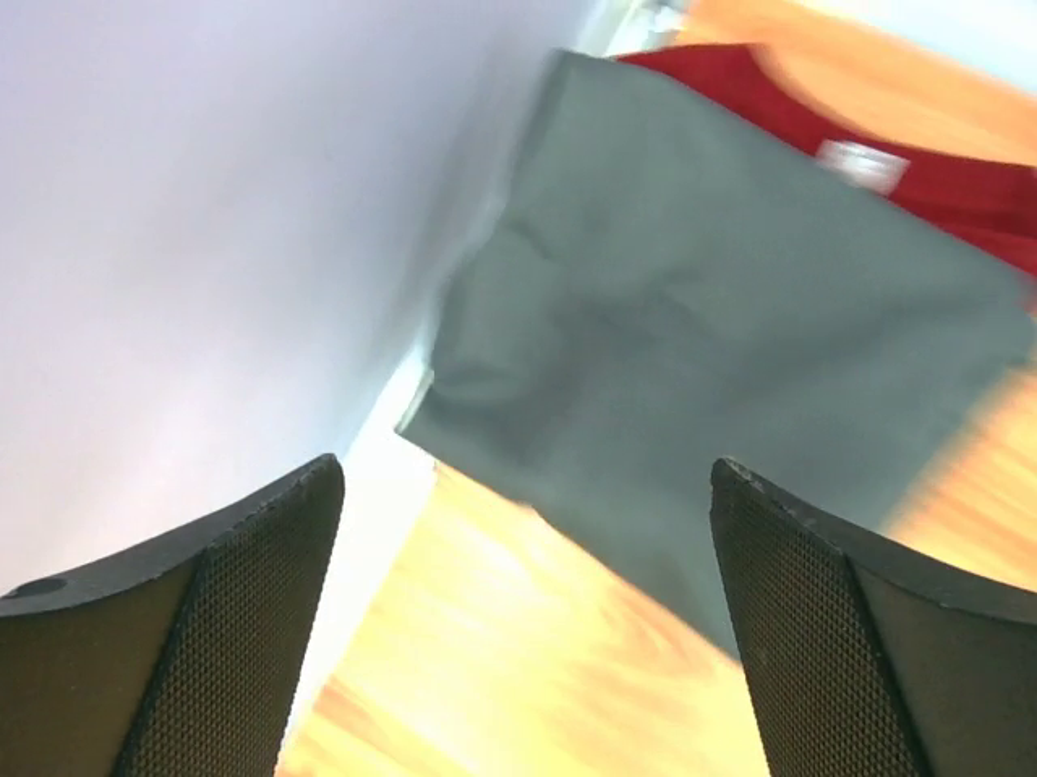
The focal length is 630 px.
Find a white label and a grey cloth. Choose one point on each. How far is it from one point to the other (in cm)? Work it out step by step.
White label: pixel (869, 169), depth ≈ 31.2 cm
Grey cloth: pixel (682, 298), depth ≈ 29.9 cm
Gap in the image plane ≈ 11.8 cm
Depth gap = 31.2 − 29.9 = 1.3 cm
Straight-line distance = √(gap in the image plane² + depth gap²) = √(11.8² + 1.3²) = 11.9 cm
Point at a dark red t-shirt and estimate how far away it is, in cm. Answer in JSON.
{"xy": [981, 201], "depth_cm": 30.3}
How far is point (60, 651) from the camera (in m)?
0.060
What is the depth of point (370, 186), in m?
0.251
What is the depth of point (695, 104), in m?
0.290
